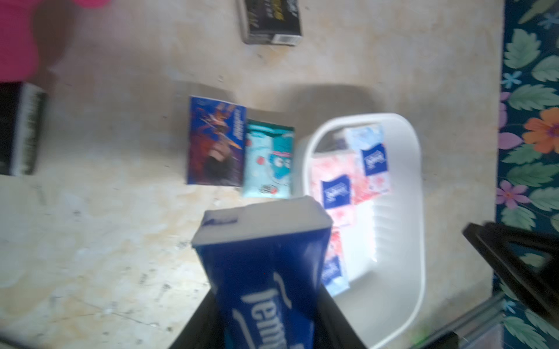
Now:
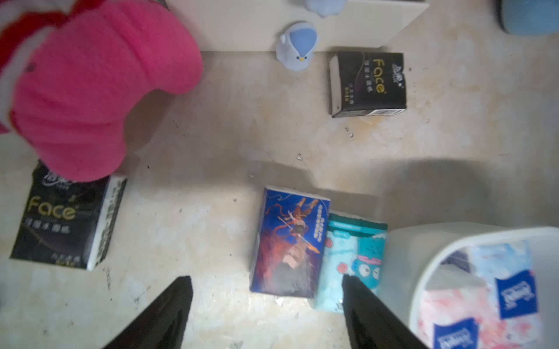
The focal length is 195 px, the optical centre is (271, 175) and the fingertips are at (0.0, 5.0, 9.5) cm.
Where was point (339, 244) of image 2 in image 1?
[256, 142]
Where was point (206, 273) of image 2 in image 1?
[145, 184]
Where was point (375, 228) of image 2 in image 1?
[284, 129]
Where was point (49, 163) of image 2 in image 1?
out of view
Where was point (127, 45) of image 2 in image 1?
out of view
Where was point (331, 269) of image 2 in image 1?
[252, 162]
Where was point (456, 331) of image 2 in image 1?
[336, 184]
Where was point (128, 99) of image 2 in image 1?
out of view
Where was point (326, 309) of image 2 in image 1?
[251, 195]
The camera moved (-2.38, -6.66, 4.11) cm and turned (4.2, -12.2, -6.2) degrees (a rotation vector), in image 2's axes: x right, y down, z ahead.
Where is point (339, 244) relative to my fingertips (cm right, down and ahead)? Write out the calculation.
Match in image 1: (256, 142)
Lens distortion: small, but non-square pixels can throw off triangulation
Depth ≈ 15.4 cm
Right of the camera ≈ 5.4 cm
Down from the camera ≈ 5.1 cm
From the fingertips = (right, down, depth) - fingertips = (5.4, 5.1, 15.4) - (0.0, 5.0, 9.5) = (5.4, 0.1, 5.9) cm
If I closed now, would that point be between the fingertips? no
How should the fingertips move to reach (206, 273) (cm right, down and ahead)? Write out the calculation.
Match in image 1: (145, 184)
Lens distortion: small
Corrected for the turn = (145, 184) rotated by (-4.2, 12.2, 6.2) degrees = (196, 187)
Parallax in y = 187 - 273 = -86 px
Pixels from centre = 187 - 175 = 12 px
Depth = (focal length * move down - pixels from centre * move ahead) / parallax = (195 * (-6.66) - 12 * 4.11) / (-86) = (-1298.7 - 49.32) / (-86) = -1348.02 / (-86) = 15.7 cm
Right of the camera ≈ -5.2 cm
Down from the camera ≈ 7.4 cm
From the fingertips = (right, down, depth) - fingertips = (-5.2, 7.4, 15.7) - (0.0, 5.0, 9.5) = (-5.2, 2.4, 6.2) cm
If I closed now, would that point be between the fingertips? no
